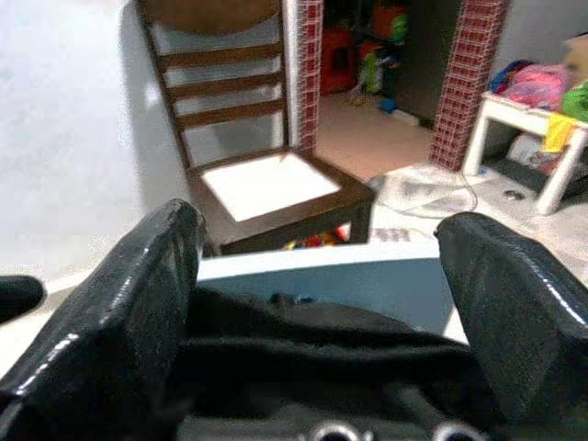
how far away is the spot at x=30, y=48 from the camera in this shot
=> about 84.3 centimeters
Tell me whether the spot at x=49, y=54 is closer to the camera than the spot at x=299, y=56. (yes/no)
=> yes
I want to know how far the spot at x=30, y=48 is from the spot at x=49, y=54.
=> about 3.5 centimeters
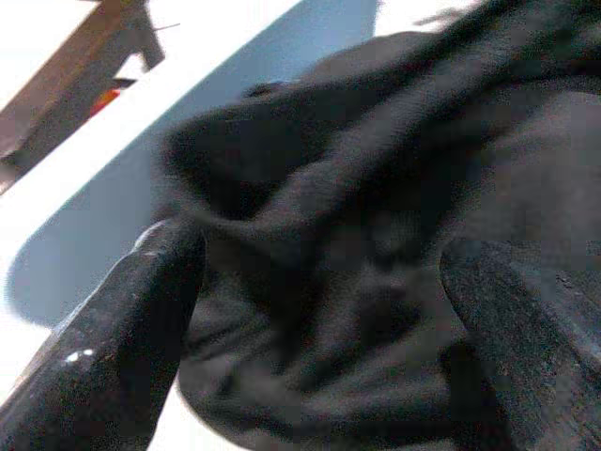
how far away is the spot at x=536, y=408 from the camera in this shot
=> about 6.6 centimeters
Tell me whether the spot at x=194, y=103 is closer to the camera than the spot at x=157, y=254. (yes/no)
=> no
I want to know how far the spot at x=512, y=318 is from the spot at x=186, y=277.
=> about 6.7 centimeters
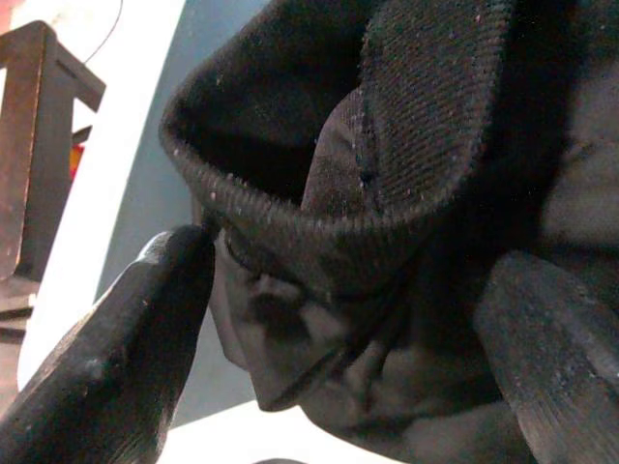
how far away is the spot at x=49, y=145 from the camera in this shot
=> about 53.0 centimeters
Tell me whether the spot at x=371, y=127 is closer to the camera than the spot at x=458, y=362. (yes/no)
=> yes
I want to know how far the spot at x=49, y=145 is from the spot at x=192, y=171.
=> about 57.8 centimeters
